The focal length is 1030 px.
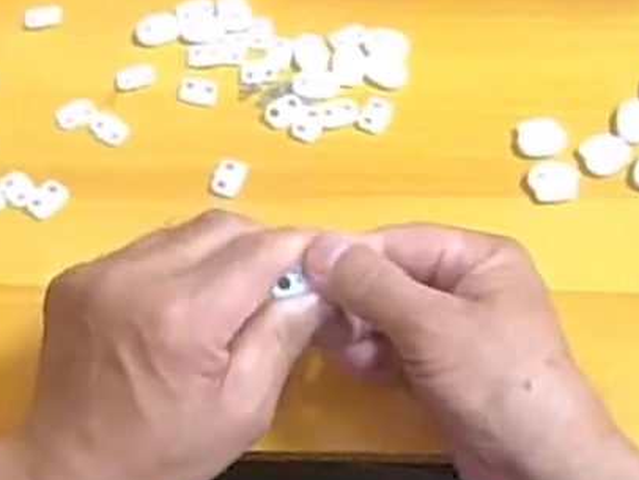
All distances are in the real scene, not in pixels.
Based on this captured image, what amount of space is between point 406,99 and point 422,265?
0.470 feet

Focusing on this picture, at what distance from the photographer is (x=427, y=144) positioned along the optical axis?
0.50 meters

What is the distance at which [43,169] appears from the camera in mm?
498

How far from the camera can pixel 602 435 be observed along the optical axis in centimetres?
34.5

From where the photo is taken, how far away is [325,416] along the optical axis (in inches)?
17.38

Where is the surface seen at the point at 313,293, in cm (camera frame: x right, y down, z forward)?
(-0.2, 2.0, 38.7)

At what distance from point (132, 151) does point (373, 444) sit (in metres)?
0.18

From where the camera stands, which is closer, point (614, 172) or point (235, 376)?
point (235, 376)

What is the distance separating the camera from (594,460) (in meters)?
0.34

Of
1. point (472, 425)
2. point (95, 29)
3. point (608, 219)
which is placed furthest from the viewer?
point (95, 29)

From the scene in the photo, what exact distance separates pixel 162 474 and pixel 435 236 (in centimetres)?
13.2

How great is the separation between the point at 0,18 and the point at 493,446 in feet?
1.15

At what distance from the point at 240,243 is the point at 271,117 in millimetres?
145

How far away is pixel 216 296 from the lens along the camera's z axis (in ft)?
1.16

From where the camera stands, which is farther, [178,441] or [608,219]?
[608,219]

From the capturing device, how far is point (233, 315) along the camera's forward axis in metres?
0.36

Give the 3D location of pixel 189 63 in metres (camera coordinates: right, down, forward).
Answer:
(-0.066, -0.089, 0.525)

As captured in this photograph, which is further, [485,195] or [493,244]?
[485,195]

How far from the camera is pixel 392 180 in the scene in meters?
0.49

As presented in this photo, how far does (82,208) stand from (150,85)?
0.246ft

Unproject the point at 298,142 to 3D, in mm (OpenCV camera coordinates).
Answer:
(-10, -47, 501)

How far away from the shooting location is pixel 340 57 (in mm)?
520

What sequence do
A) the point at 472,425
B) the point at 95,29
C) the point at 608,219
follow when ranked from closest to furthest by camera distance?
the point at 472,425 < the point at 608,219 < the point at 95,29
